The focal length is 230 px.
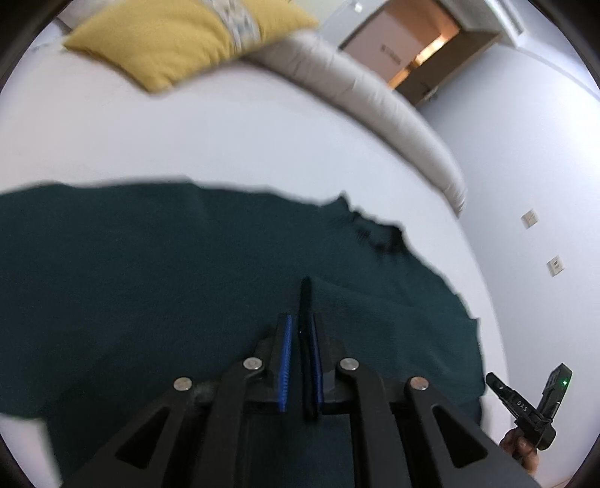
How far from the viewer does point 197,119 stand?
19.5cm

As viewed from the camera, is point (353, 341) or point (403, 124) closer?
point (353, 341)

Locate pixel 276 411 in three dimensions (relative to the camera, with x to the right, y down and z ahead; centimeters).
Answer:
(-0.8, 5.2, 6.6)

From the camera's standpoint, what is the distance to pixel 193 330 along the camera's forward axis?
10.2 centimetres

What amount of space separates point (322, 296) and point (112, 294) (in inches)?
5.10

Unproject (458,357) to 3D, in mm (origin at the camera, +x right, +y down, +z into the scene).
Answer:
(202, 125, 221)

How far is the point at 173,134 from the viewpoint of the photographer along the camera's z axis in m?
0.167

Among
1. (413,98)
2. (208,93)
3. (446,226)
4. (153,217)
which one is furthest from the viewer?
(413,98)

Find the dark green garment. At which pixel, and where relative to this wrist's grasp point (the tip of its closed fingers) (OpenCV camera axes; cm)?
(149,270), offset (-7.8, -2.9, -2.9)

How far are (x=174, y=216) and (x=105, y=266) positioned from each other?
2.01 inches

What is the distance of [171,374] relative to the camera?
0.086m

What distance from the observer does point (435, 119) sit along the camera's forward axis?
4.757ft

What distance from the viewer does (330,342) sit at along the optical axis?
9.5cm

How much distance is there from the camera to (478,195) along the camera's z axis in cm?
111.0

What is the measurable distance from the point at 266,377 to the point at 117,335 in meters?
0.075

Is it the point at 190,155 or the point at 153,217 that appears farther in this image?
the point at 190,155

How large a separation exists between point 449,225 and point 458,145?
131.0cm

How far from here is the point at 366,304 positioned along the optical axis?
0.173 meters
